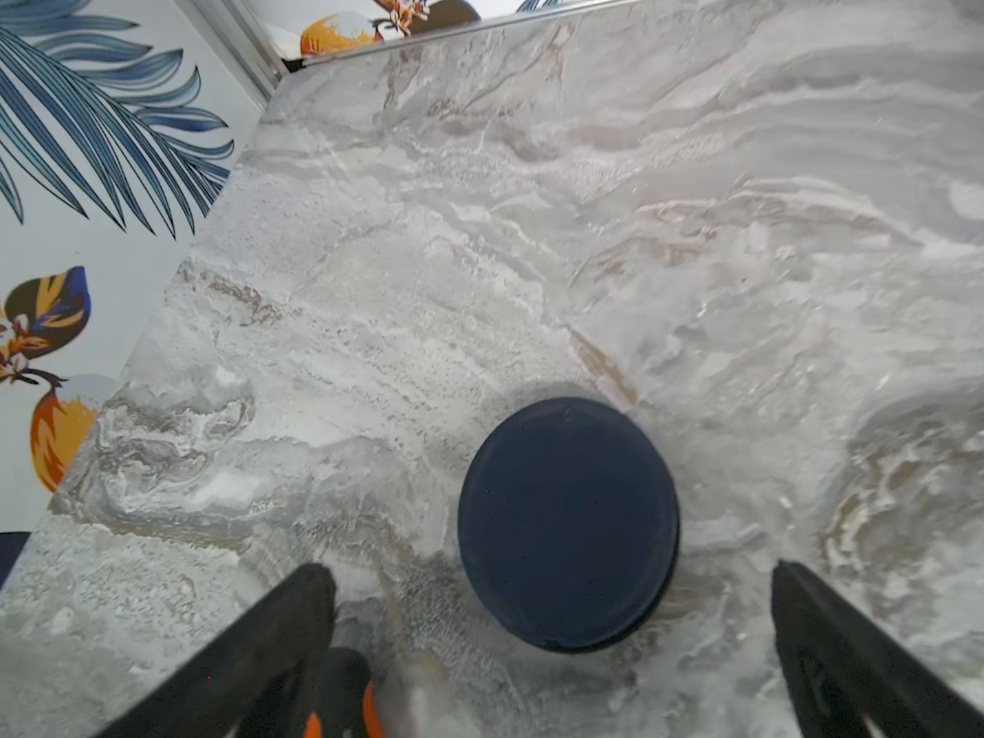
### How much left-right adjustment before the fingers are lined up with the dark blue disc at x=568, y=523, in centimeters?
Right 0.5cm

### Quick check: fingertips to the dark blue disc at x=568, y=523, along the approach axis, how far, in centimeters?
5.1cm

